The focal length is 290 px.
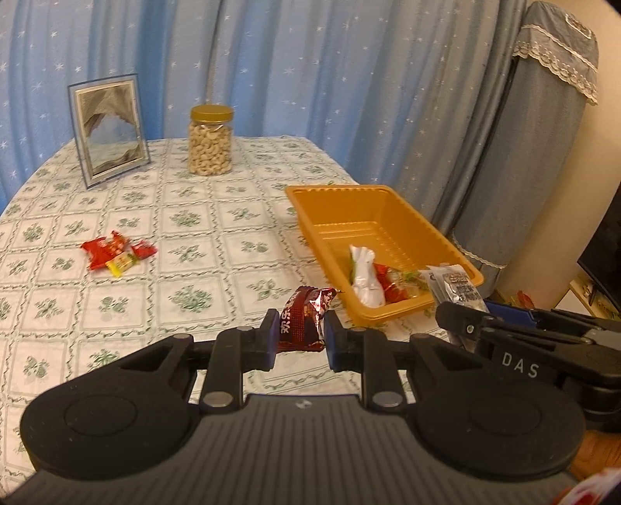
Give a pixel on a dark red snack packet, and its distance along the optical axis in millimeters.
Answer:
(305, 324), 147 millimeters

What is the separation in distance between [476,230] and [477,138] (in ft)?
1.452

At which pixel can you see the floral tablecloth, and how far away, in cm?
(194,218), 46.1 cm

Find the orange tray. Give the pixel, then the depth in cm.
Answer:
(338,198), 49.8 cm

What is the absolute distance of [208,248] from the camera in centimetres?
41.1

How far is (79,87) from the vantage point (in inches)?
14.74

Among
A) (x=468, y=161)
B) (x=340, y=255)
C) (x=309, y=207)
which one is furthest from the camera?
(x=468, y=161)

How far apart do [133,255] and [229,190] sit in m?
0.242

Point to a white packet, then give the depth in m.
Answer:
(365, 278), 0.376 m

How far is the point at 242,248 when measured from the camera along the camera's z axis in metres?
0.426

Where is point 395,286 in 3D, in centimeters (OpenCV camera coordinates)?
(12.2, 5.4, 36.7)

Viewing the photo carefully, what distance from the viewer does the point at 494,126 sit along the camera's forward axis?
105.2 cm

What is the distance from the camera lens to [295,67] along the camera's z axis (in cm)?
77.9

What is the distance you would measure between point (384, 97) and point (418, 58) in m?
0.242

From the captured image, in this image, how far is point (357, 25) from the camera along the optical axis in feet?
2.555

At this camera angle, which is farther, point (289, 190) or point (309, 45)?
point (309, 45)

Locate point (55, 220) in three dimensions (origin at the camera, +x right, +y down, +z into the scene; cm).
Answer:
(-44.2, -4.4, 37.7)

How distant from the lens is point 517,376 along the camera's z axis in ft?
0.188

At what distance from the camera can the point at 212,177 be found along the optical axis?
22.88 inches

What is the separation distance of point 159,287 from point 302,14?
836mm

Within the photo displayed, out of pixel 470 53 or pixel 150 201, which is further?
pixel 470 53
